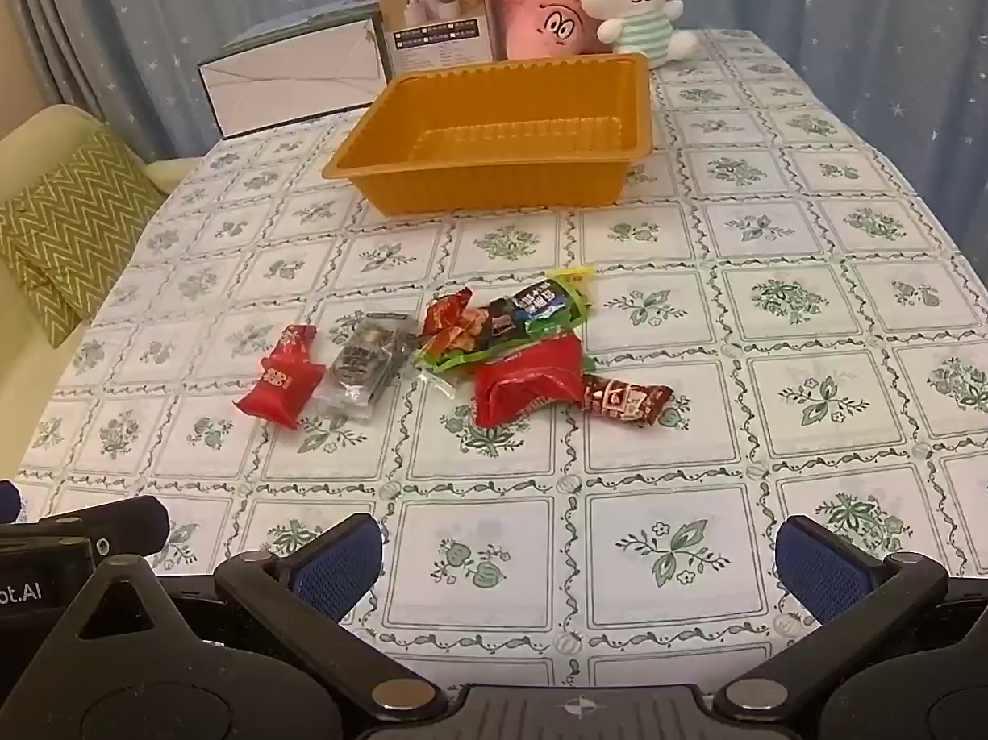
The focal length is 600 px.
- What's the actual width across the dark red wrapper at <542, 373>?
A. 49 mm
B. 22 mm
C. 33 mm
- C
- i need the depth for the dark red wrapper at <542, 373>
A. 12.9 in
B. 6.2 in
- A
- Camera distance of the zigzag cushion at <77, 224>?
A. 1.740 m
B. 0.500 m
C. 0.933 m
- C
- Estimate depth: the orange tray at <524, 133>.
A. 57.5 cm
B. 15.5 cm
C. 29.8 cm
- A
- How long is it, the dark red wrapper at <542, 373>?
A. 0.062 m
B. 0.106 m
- A
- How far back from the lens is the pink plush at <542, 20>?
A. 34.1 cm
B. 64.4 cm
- B
